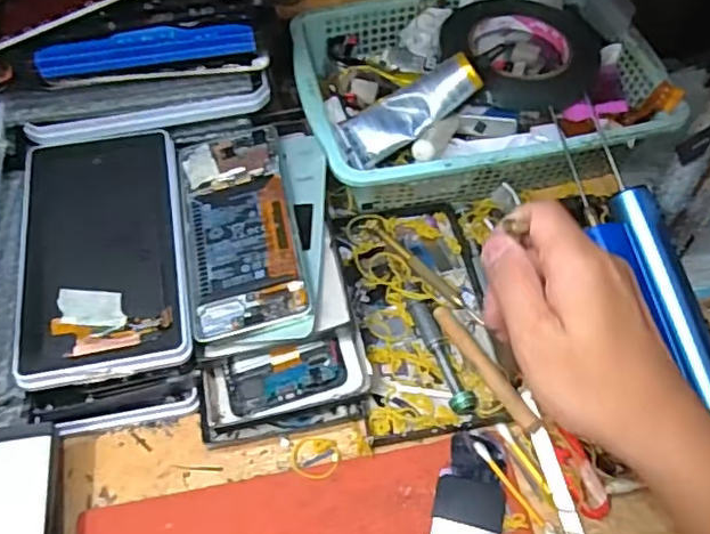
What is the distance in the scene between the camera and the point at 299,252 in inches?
16.07

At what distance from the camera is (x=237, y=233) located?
42.2 cm

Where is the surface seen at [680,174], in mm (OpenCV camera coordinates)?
(199, -57, 398)

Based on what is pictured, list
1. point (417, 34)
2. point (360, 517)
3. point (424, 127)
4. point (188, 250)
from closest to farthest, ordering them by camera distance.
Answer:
point (360, 517), point (188, 250), point (424, 127), point (417, 34)

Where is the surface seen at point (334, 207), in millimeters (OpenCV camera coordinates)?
(-16, -46, 495)

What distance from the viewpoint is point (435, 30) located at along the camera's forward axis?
1.699 ft

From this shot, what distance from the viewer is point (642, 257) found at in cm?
41.4

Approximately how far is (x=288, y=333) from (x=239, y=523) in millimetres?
109

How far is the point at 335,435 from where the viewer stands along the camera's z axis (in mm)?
404

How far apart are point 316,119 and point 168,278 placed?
15.2 centimetres

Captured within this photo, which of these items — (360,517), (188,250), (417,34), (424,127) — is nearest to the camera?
(360,517)

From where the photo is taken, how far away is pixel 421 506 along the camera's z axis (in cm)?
37.3

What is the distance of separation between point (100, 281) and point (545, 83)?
35.8 cm

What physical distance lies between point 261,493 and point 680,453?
0.225m

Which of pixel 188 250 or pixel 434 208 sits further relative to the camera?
pixel 434 208

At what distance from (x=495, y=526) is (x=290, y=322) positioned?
0.163 m

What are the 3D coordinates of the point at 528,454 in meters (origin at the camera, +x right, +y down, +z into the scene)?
(0.103, 0.112, 0.393)

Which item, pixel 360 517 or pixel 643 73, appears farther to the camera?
pixel 643 73

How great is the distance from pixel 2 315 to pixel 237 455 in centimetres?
16.2

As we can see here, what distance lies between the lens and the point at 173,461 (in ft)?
1.300

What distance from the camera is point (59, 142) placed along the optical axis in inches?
17.70

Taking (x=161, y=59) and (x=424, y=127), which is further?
(x=424, y=127)

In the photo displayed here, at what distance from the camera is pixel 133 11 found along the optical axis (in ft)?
1.337
